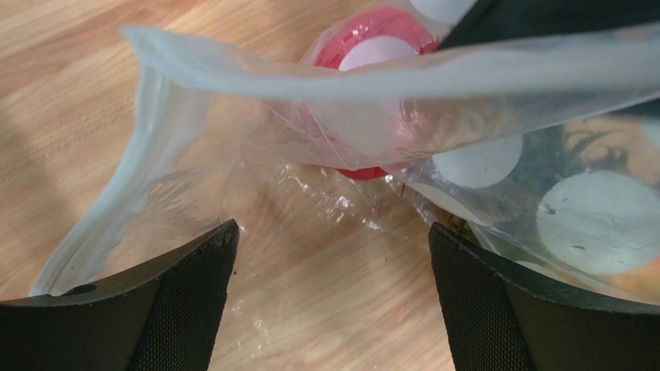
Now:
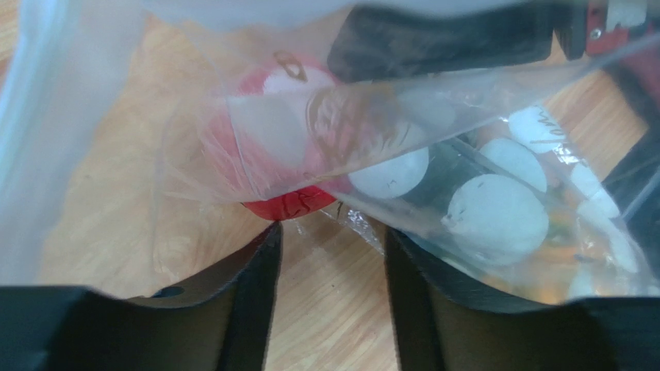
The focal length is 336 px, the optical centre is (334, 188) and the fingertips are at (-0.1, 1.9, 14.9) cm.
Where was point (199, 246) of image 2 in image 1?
[264, 202]
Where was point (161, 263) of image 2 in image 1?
[229, 211]
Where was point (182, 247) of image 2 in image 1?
[249, 201]
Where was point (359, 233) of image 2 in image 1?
[418, 211]
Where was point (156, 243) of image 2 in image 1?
[227, 193]
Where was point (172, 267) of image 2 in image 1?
[238, 216]
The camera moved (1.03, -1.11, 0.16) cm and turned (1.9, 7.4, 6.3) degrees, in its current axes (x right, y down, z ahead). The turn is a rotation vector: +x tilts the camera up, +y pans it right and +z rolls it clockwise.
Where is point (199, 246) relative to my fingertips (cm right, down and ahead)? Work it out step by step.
In image 1: (264, 202)
Lens distortion: small
Without the rotation = (264, 202) rotated by (-1.9, -7.4, -6.3) degrees = (220, 224)
Parallax in y = 224 - 246 = -22 px
Pixels from centre = 224 - 188 = 36 px
Depth = (focal length * move down - pixels from centre * move ahead) / parallax = (336 * (-1.11) - 36 * 0.16) / (-22) = (-372.96 - 5.76) / (-22) = -378.72 / (-22) = 17.2 cm
Right of the camera = (x - centre x) * depth / focal length = (199 - 334) * 17.2 / 336 = -6.9 cm
Down from the camera = (y - centre y) * depth / focal length = (246 - 188) * 17.2 / 336 = 3.0 cm
From the fingertips = (right, down, depth) - fingertips = (-6.9, 3.0, 17.2) - (-0.1, 1.9, 14.9) = (-6.8, 1.1, 2.3) cm
Between the fingers? no
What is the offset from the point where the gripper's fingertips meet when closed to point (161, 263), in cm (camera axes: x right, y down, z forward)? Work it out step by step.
In image 1: (229, 211)
Lens distortion: small
Without the rotation = (229, 211) rotated by (-1.9, -7.4, -6.3) degrees = (183, 238)
Parallax in y = 238 - 263 = -25 px
Pixels from centre = 238 - 188 = 50 px
Depth = (focal length * move down - pixels from centre * move ahead) / parallax = (336 * (-1.11) - 50 * 0.16) / (-25) = (-372.96 - 8) / (-25) = -380.96 / (-25) = 15.2 cm
Right of the camera = (x - centre x) * depth / focal length = (161 - 334) * 15.2 / 336 = -7.8 cm
Down from the camera = (y - centre y) * depth / focal length = (263 - 188) * 15.2 / 336 = 3.4 cm
From the fingertips = (right, down, depth) - fingertips = (-7.8, 3.4, 15.2) - (-0.1, 1.9, 14.9) = (-7.7, 1.5, 0.3) cm
Between the fingers? no
